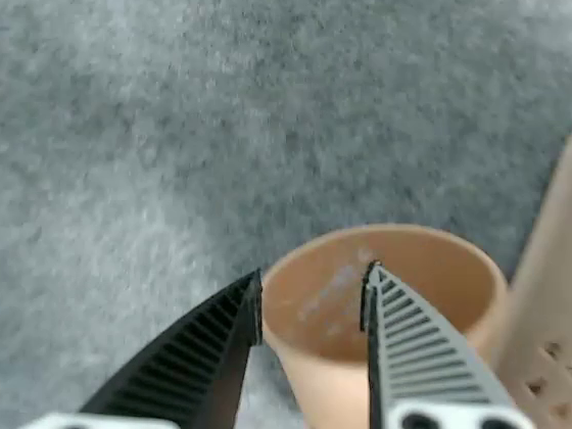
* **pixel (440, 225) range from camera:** 18.2 cm
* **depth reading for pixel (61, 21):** 17.7 cm
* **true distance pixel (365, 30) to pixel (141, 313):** 14.5 cm
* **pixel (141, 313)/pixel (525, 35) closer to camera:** Pixel (525, 35)
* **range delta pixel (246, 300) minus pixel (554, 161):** -5.4 cm
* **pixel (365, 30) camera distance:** 17.1 cm
